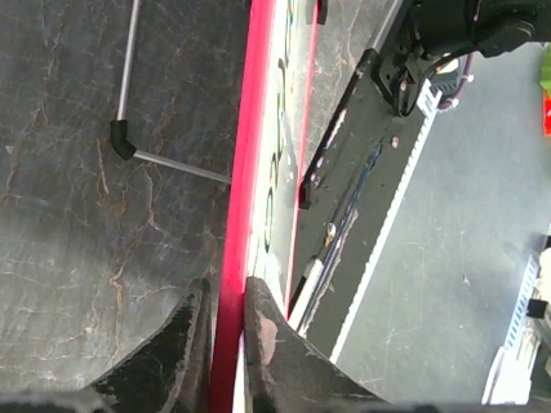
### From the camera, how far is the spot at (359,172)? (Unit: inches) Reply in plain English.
From where the picture was taken, the spot at (359,172) is about 21.4in away.

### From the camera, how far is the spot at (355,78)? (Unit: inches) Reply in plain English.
From where the picture was taken, the spot at (355,78) is about 21.2in away.

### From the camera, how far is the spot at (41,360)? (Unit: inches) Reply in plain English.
From where the picture was taken, the spot at (41,360) is about 12.6in away.

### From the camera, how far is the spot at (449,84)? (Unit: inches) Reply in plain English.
From where the picture was taken, the spot at (449,84) is about 25.8in away.

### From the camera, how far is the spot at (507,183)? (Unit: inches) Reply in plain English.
From where the picture was taken, the spot at (507,183) is about 31.0in away.

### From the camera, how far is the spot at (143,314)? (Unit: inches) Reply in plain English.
From where the picture was taken, the spot at (143,314) is about 14.6in away.

